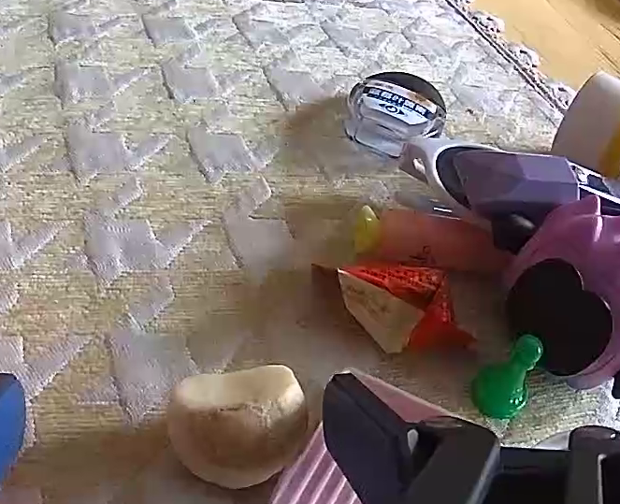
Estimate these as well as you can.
The camera is separated from the point at (570, 400) by 20.0 cm.
Going straight from the point at (375, 103) to the point at (602, 440) covers 18.7 cm.
Of the point at (132, 88) and the point at (602, 440), the one farther from the camera is the point at (132, 88).
Measured from the camera, the closer of the point at (579, 357) and the point at (129, 163) is the point at (579, 357).
In the real scene, the point at (129, 163) and the point at (579, 357) are separated by 15.7 cm, point to point.
